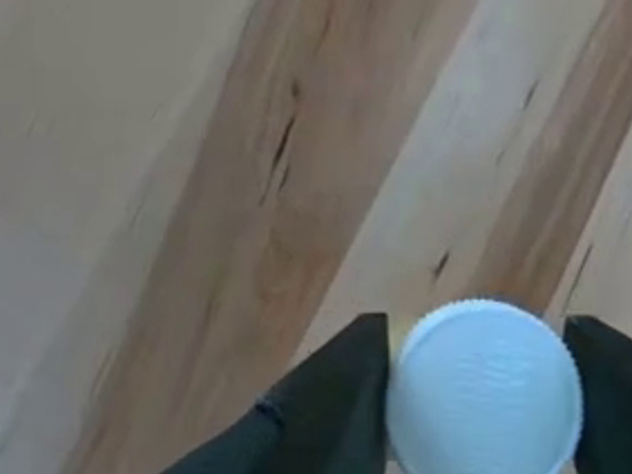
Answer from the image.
What is the direct line distance between the spot at pixel (606, 97) and the spot at pixel (88, 381) in meters? Leave out the unit.
0.128
Tell me the distance from the camera to the spot at pixel (88, 381). Answer in meters. Leave out the unit.
0.154
Who's closer to the camera, the spot at pixel (494, 323) or the spot at pixel (302, 19)?
spot at pixel (494, 323)
Range to the spot at pixel (575, 256) in meters? Leave out the unit.
0.155
what is distance of the spot at pixel (280, 121) to the camera
Answer in meters. Leave out the unit.
0.159
Depth estimate for the spot at pixel (606, 97), please. Answer in meters. Leave out the unit.
0.159
what is distance of the spot at pixel (81, 50) to the camera
Answer in meters. Leave out the unit.
0.160
What is the Euclidean distance between the spot at pixel (494, 323) and the spot at pixel (575, 256) in meters? Leave out the unit.
0.074
